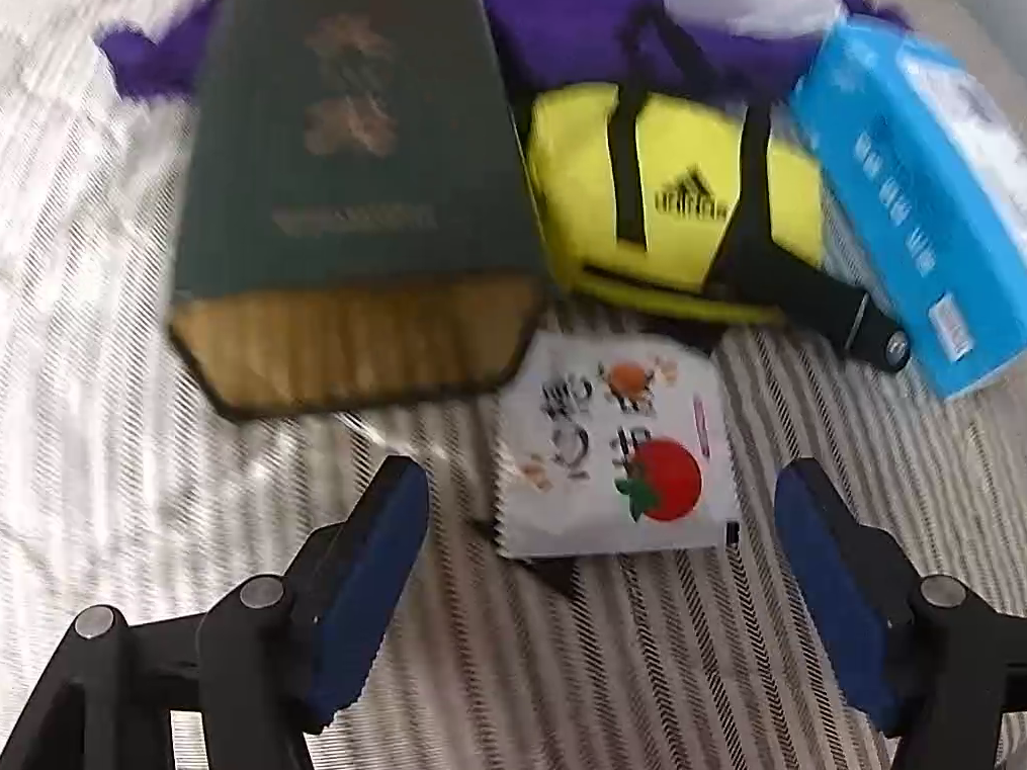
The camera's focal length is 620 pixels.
Query: to bring the blue box seen at column 947, row 202 to the dark green box seen at column 355, row 152, closer to camera or farther from camera?
(1) closer
(2) farther
Result: 1
Query: For the dark green box seen at column 355, row 152, the stationary target, which direction must the blue box seen at column 947, row 202 be moved horizontally in the image?
(1) left
(2) right
Result: 1
Query: In camera-relative terms, what left/right, up/down and forward/back movement carries the white snack packet seen at column 613, row 445 to the position of the blue box seen at column 947, row 202?
(1) 0.12 metres to the left, 0.07 metres up, 0.04 metres forward
(2) 0.12 metres to the right, 0.07 metres up, 0.04 metres forward
(3) 0.12 metres to the right, 0.07 metres down, 0.04 metres forward
(4) 0.12 metres to the left, 0.07 metres down, 0.04 metres forward
Result: 2
Query: Looking at this image, is the white snack packet too wide for a gripper whose fingers open to 0.1 metres?
(1) No
(2) Yes
Result: 1
Query: Considering only the vertical axis of the image, is the white snack packet down or up from the dark green box seen at column 355, row 152?
(1) down
(2) up
Result: 1
